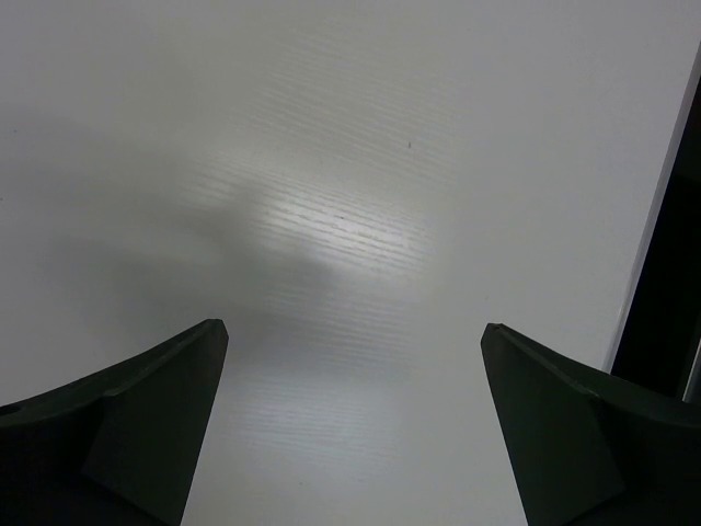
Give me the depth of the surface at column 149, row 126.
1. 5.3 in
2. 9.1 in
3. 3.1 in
2
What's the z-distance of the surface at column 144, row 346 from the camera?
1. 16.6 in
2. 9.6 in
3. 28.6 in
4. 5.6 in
2
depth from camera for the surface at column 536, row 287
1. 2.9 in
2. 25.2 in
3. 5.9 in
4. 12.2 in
4
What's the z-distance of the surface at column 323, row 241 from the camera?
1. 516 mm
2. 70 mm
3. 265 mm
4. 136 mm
3
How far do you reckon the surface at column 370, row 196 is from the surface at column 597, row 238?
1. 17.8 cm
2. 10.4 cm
1
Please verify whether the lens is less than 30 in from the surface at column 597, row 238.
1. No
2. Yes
2
